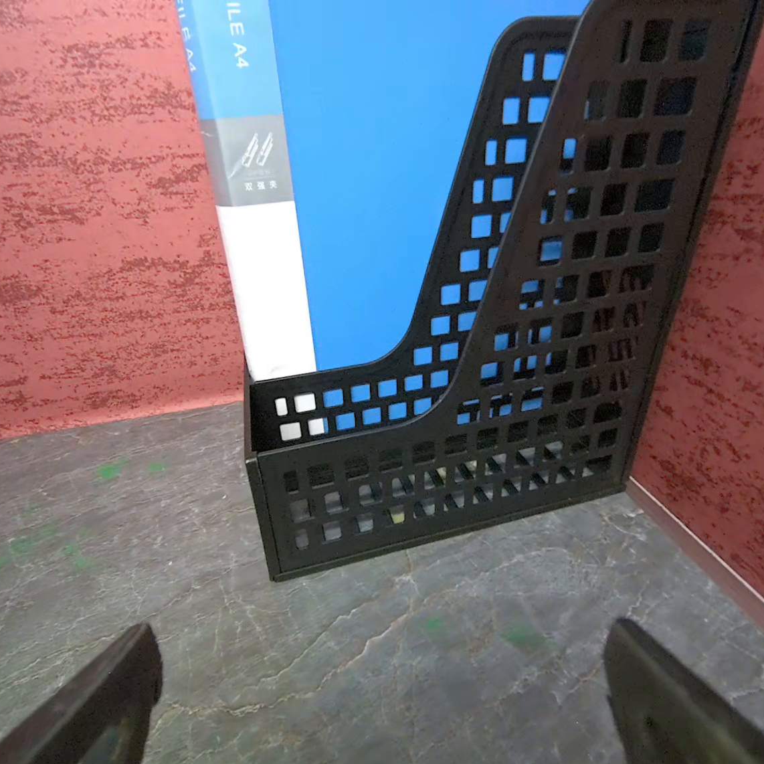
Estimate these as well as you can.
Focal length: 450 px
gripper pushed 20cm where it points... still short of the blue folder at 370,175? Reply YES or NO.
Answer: YES
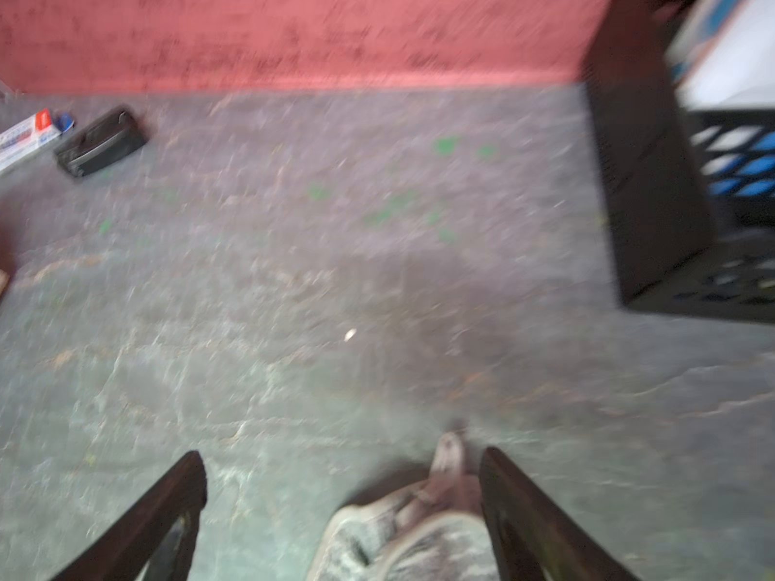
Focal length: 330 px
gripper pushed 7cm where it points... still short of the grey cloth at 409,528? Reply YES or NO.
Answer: NO
